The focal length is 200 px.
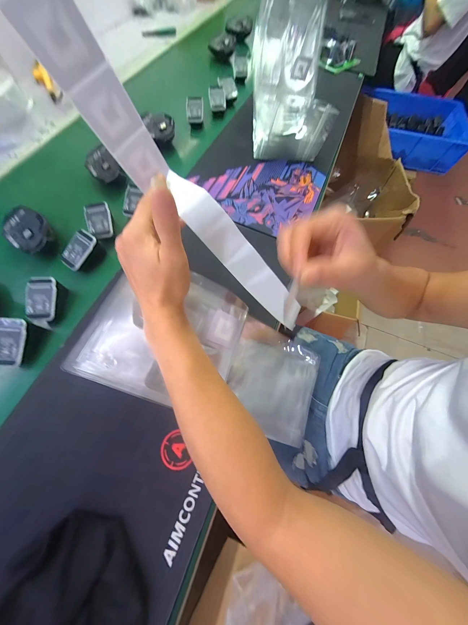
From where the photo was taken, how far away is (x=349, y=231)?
0.636 feet

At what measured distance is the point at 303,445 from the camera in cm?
40.7

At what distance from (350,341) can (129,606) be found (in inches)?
45.22

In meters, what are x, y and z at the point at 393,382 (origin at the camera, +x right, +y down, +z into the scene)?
(0.270, 0.119, 0.342)

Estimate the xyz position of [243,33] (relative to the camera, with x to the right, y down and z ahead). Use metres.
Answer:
(0.036, -1.062, 0.770)

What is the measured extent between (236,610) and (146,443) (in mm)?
319

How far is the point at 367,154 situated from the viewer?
0.909m

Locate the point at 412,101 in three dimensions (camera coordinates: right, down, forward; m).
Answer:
(0.884, -1.045, 1.001)

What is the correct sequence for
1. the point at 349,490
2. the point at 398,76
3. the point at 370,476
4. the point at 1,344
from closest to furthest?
the point at 1,344 → the point at 370,476 → the point at 349,490 → the point at 398,76

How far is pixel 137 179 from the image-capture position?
0.215 metres

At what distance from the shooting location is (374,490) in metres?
0.335

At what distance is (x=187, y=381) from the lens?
0.194 meters

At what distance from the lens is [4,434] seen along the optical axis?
0.958ft

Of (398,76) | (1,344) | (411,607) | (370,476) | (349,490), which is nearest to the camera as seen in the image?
(411,607)

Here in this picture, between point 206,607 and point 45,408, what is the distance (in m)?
0.742

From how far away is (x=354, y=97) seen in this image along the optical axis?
779mm

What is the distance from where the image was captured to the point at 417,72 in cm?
103.3

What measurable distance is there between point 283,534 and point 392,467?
230mm

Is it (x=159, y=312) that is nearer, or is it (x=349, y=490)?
(x=159, y=312)

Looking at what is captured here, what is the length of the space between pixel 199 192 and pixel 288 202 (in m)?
0.304

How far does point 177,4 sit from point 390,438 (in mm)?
1687

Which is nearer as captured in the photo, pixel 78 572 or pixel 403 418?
pixel 78 572
